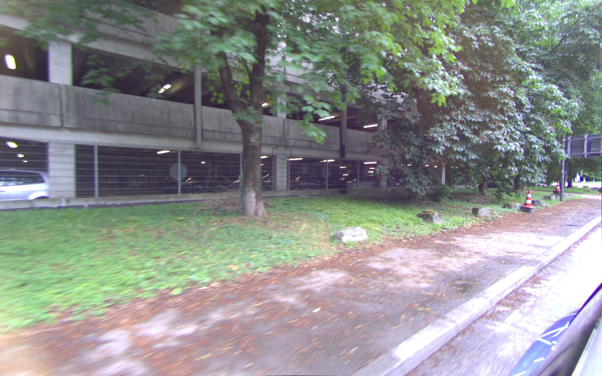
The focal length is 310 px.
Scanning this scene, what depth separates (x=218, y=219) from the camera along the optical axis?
7230 mm

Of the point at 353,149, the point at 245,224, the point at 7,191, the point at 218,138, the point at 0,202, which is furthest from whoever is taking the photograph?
the point at 353,149

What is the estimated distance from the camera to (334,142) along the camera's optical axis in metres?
16.0

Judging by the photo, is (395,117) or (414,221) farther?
(395,117)

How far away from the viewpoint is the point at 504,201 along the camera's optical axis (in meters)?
15.7

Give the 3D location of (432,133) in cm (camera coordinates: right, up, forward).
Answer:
(411, 150, 943)

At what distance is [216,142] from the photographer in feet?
39.7

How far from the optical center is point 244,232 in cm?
628

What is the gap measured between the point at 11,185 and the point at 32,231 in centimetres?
473

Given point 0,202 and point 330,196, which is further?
point 330,196

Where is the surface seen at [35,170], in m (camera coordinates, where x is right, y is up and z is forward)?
(-7.69, 0.40, 9.16)

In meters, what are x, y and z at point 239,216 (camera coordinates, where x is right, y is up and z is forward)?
(-1.42, -0.76, 7.73)

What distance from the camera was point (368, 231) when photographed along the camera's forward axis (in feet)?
23.9

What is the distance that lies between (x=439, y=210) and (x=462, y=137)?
2523 mm

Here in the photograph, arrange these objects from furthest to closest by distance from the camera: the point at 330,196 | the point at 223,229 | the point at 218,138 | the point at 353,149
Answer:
the point at 353,149 > the point at 330,196 > the point at 218,138 > the point at 223,229

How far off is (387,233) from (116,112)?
28.9 feet

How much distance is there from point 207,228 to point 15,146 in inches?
403

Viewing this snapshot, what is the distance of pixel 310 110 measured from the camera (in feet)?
15.0

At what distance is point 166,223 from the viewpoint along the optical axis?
270 inches

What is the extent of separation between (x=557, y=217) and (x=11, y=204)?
17036 millimetres

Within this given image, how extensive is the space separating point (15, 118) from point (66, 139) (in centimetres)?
120

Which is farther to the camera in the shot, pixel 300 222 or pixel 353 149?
pixel 353 149

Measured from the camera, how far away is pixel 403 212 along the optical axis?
31.6ft
